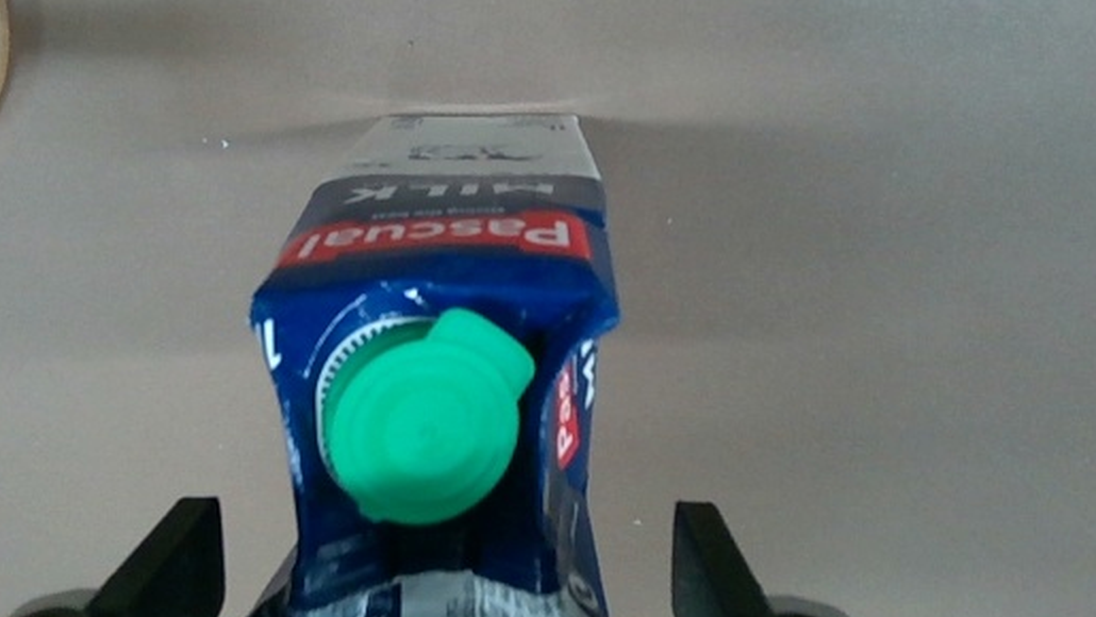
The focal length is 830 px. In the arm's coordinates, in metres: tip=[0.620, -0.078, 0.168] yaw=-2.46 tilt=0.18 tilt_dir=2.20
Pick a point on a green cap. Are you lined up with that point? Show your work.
Green cap: pixel (422, 403)
Going straight down, the gripper lands at: (446, 554)
Gap right in the image ~ -0.001 m
Gap up in the image ~ 0.047 m
Image right, in the arm's axes = (cos(yaw), sin(yaw)) = (cos(-2.46), sin(-2.46)) = (-0.777, -0.630)
Image up, in the arm's axes = (-sin(yaw), cos(yaw)) = (0.630, -0.777)
Move = gap right * image right + gap up * image up = -0.001 * (-0.777, -0.630) + 0.047 * (0.630, -0.777) = (0.030, -0.036) m
Target = tip + move = (0.620, -0.078) + (0.030, -0.036) = (0.650, -0.114) m
Distance to move = sqrt(0.030**2 + (-0.036)**2) = 0.047 m
Lined up (within 0.02 m)? 0.047 >= 0.02, so no
